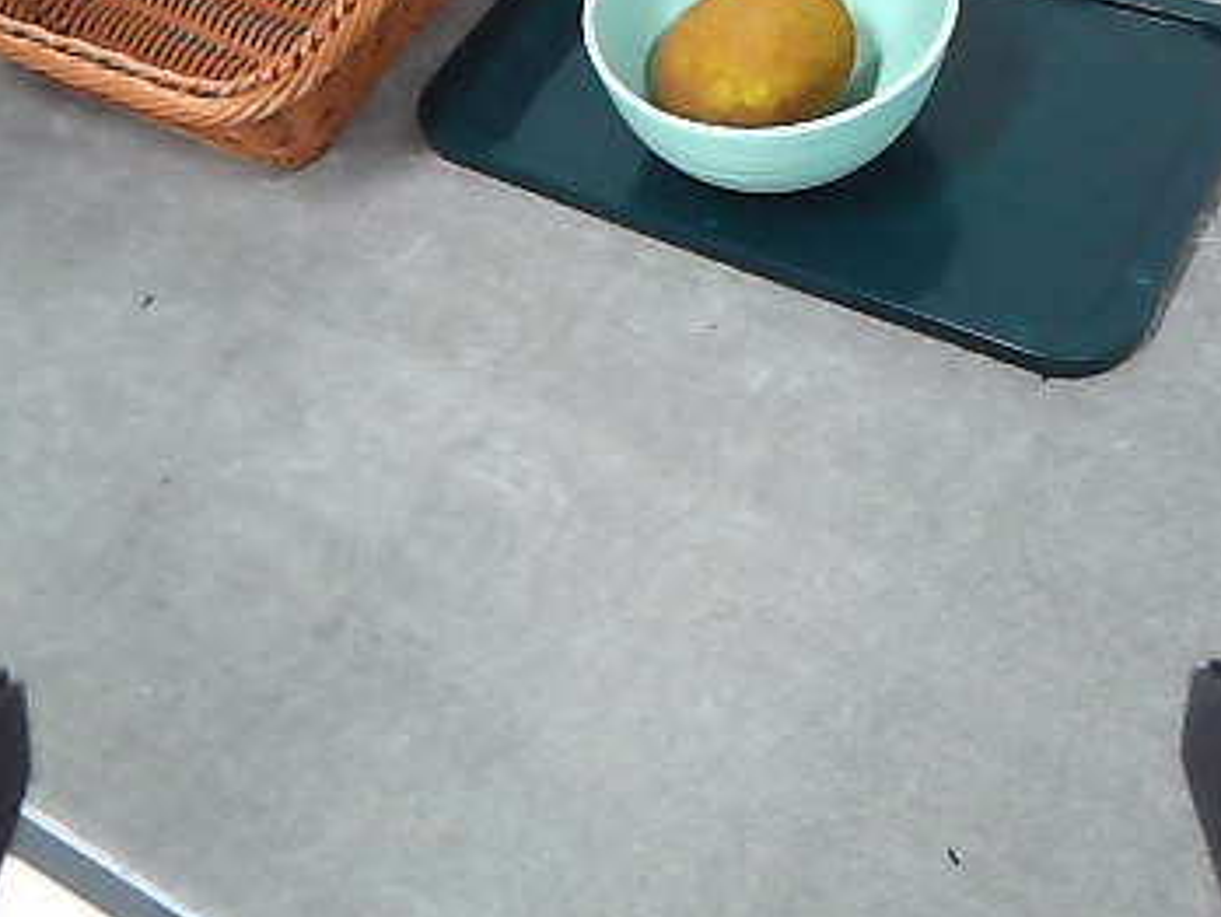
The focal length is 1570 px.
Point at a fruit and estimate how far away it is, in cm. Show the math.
Position in the image: (760, 54)
Edges: (655, 47), (855, 47)
Size in the image = 855 - 655 = 200 px
Real size ~ 6.6 cm
Depth = focal length * real size / size in the image = 1570 * 6.6 / 200 = 51.8 cm
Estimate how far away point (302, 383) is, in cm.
51.6
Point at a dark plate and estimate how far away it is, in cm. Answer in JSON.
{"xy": [1023, 222], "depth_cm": 50.7}
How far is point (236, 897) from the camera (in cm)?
41.8
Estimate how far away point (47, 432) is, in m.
0.520
